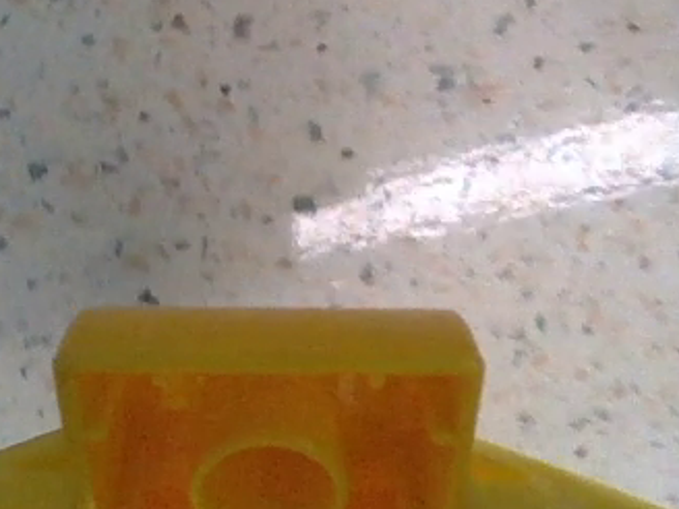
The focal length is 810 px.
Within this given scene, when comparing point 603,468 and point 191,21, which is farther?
point 603,468

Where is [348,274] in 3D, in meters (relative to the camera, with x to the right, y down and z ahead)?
(0.001, 0.003, 0.127)

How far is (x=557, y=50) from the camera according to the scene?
0.115 m

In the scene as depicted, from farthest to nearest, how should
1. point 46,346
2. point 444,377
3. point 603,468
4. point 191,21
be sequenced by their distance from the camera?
1. point 603,468
2. point 46,346
3. point 191,21
4. point 444,377

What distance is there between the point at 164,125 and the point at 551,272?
66 millimetres

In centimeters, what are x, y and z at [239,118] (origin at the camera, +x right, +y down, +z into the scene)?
(-1.4, -1.9, 11.0)

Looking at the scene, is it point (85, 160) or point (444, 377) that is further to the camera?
point (85, 160)

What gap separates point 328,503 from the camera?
82 millimetres

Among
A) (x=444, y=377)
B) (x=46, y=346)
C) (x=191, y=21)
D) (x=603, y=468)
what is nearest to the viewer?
(x=444, y=377)

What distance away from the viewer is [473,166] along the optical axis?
0.121 metres

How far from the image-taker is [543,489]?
0.260ft

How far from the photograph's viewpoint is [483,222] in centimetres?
12.7

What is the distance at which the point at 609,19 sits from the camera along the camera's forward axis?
0.373 feet

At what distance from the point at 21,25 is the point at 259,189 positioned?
0.130ft

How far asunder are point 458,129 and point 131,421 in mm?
64

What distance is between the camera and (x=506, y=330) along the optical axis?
0.453 ft

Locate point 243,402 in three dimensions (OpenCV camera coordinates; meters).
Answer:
(-0.009, 0.014, 0.079)

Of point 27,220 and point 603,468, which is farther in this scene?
point 603,468

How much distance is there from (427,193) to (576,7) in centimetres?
3.3

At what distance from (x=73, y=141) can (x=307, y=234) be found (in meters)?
0.037

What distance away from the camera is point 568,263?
0.134 metres

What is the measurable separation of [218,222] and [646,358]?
0.080 m

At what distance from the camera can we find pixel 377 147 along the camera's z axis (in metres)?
0.117
